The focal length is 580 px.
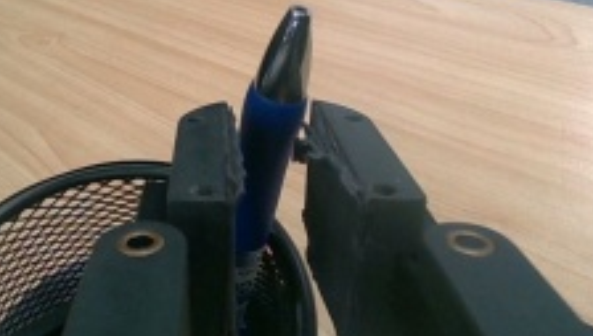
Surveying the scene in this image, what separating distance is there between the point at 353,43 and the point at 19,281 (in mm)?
262

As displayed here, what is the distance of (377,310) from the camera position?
0.081 m

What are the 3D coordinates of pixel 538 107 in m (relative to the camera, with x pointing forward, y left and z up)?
(0.313, -0.123, 0.032)

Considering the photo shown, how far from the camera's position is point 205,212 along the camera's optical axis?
75 millimetres

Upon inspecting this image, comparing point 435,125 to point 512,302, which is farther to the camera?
point 435,125

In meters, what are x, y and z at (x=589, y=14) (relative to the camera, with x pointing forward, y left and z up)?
(0.374, -0.179, 0.096)

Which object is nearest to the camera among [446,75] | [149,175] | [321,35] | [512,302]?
[512,302]

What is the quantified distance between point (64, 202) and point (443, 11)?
0.305 m

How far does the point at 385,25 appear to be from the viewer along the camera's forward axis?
373mm

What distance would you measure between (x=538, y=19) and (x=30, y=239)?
33.6 centimetres

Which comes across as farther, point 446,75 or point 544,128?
point 446,75

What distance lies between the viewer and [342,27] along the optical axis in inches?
14.62

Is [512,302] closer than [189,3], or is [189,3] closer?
[512,302]

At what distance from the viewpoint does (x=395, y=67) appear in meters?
0.341

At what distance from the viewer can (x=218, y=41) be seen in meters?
0.365

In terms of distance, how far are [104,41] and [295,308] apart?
0.310 metres

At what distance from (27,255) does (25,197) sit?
0.054ft

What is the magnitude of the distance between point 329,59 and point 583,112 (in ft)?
0.444

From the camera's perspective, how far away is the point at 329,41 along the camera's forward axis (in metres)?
0.362

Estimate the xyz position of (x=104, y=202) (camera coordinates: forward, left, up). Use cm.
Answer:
(15.1, 5.2, -0.9)

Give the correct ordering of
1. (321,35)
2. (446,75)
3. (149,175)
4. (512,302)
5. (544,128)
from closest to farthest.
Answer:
(512,302) → (149,175) → (544,128) → (446,75) → (321,35)

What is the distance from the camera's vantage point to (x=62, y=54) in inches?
14.14

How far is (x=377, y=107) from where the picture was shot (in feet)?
1.034
